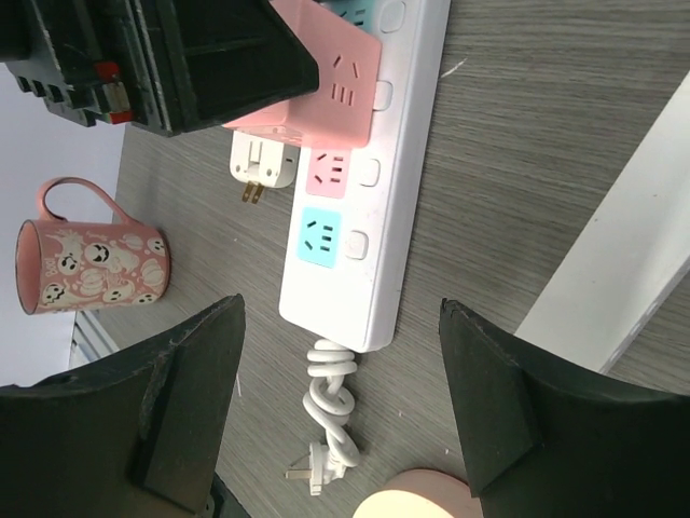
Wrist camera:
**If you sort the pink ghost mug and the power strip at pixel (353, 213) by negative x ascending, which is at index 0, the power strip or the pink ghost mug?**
The power strip

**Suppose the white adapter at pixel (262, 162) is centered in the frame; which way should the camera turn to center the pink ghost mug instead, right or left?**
Left

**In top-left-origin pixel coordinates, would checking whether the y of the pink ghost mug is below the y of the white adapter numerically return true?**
No

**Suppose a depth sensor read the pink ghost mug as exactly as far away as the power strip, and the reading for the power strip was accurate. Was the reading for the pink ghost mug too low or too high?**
Too low

